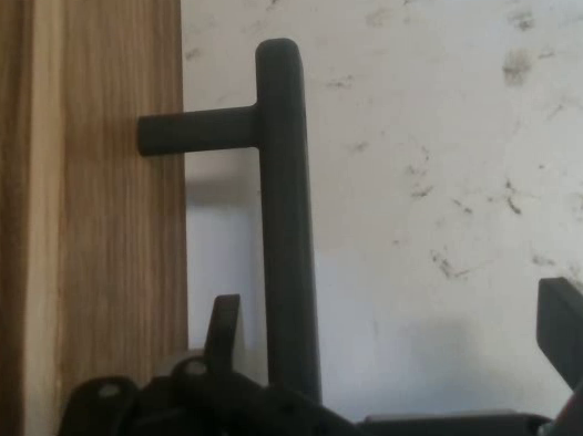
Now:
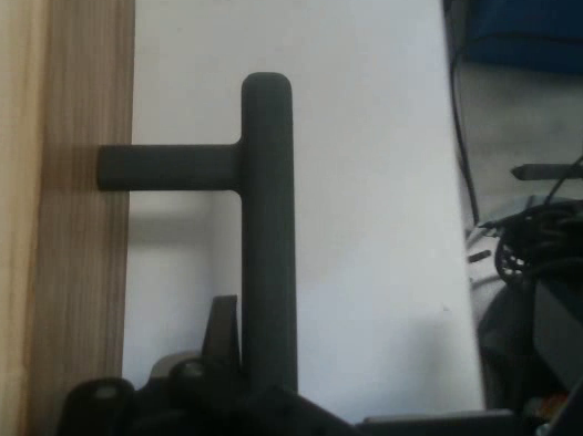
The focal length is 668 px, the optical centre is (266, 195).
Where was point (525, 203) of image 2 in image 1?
out of view
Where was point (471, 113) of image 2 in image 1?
out of view
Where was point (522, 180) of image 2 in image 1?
out of view
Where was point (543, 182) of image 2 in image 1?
out of view
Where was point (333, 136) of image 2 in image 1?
out of view
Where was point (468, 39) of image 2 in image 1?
out of view
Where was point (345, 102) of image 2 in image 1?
out of view
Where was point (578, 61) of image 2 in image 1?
out of view
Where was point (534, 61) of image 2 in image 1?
out of view
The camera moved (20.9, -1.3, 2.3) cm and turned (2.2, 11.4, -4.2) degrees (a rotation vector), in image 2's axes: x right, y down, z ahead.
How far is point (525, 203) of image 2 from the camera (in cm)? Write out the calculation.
Same point in image 1: out of view, so can't triangulate
Depth ≈ 71.5 cm
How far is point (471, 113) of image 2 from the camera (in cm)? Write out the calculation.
Same point in image 1: out of view, so can't triangulate
Depth ≈ 89.7 cm
